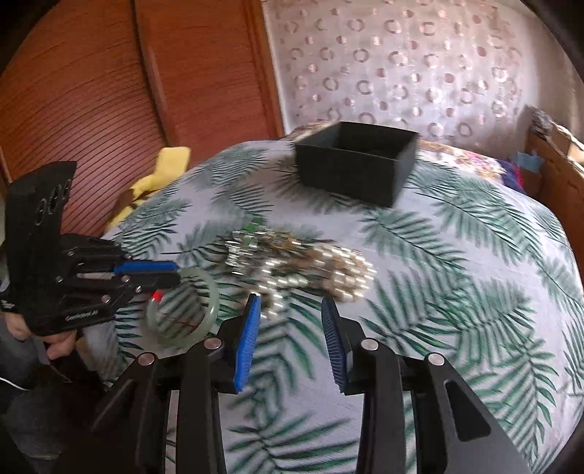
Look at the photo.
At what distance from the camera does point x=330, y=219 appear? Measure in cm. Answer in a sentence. Point x=330, y=219 sits 22.3 cm from the camera.
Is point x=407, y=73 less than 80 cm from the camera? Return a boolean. False
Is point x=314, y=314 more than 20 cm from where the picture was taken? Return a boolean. False
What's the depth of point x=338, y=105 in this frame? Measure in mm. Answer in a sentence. The distance from the camera to point x=338, y=105 is 1817 mm.
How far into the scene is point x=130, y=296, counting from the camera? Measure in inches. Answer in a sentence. The distance between the lens and point x=130, y=296 is 5.4 in.
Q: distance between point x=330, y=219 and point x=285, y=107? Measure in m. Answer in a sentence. The distance of point x=330, y=219 from point x=285, y=107 is about 2.359 m.
